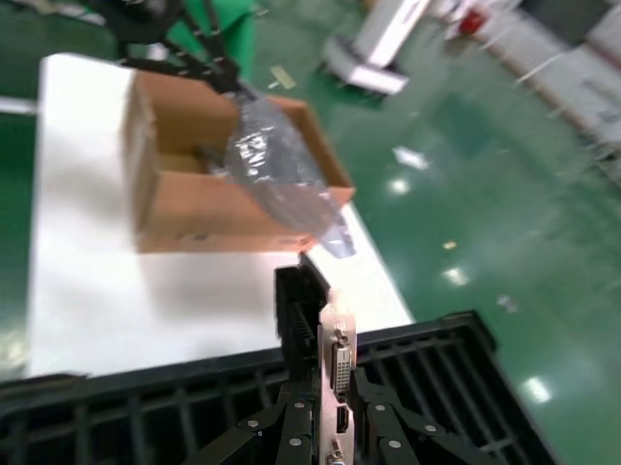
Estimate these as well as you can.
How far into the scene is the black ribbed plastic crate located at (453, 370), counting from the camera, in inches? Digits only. 20.7
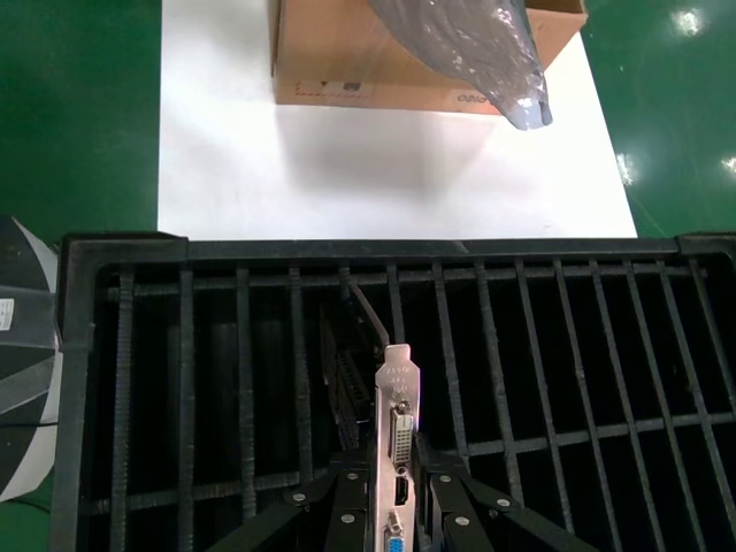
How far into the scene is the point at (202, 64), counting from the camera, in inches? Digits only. 20.3
